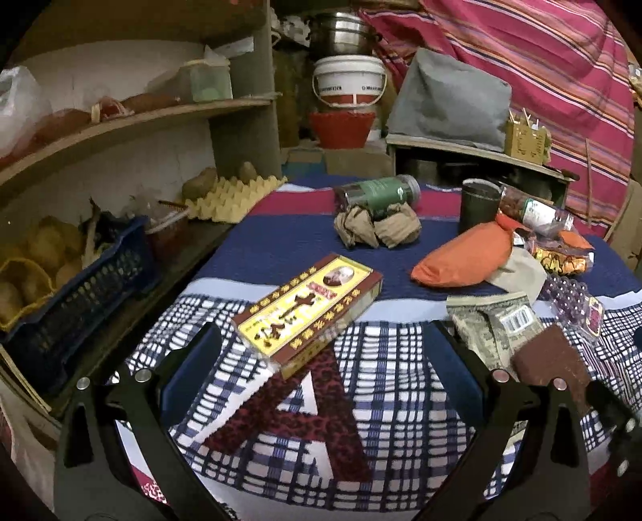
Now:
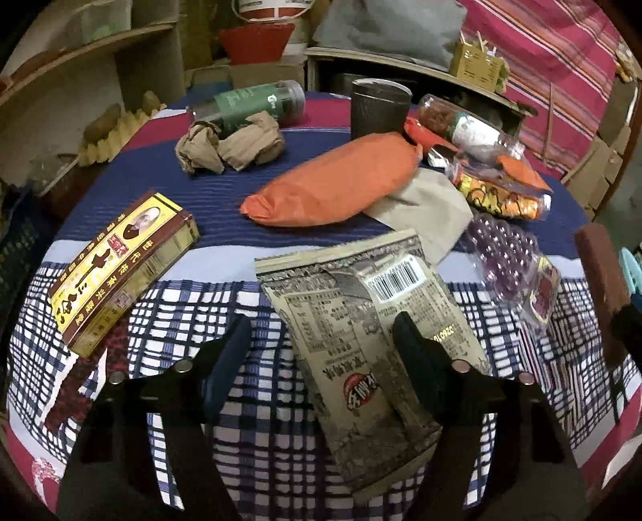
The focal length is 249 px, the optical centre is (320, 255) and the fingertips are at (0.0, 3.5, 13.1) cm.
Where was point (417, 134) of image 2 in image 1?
[501, 220]
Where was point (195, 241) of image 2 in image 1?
[378, 295]
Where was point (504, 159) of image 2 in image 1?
[562, 233]
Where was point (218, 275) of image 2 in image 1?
[406, 318]
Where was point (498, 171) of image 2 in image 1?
[558, 242]
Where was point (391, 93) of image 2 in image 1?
[491, 193]
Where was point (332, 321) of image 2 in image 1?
[484, 340]
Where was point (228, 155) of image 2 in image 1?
[384, 234]
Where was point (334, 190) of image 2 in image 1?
[468, 263]
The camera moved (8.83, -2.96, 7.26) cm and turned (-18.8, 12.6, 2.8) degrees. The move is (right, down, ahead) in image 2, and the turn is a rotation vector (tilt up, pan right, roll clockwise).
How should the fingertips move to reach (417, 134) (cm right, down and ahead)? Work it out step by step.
Match in image 1: (501, 220)
Lens distortion: too large to triangulate
Depth by eye ≈ 23.3 cm
Right of the camera ≈ 10.5 cm
Down from the camera ≈ -13.2 cm
From the fingertips = (right, down, depth) - fingertips = (10.5, -13.2, 23.3) - (0.0, 3.5, 13.1) = (10.5, -16.7, 10.2) cm
Between the fingers? no
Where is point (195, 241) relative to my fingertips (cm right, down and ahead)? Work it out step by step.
Match in image 1: (378, 295)
Lens distortion: too large to triangulate
Depth by eye ≈ 15.4 cm
Right of the camera ≈ -8.6 cm
Down from the camera ≈ -1.0 cm
From the fingertips = (right, down, depth) - fingertips = (-8.6, -1.0, 15.4) - (0.0, 3.5, 13.1) = (-8.6, -4.5, 2.3) cm
Between the fingers? no
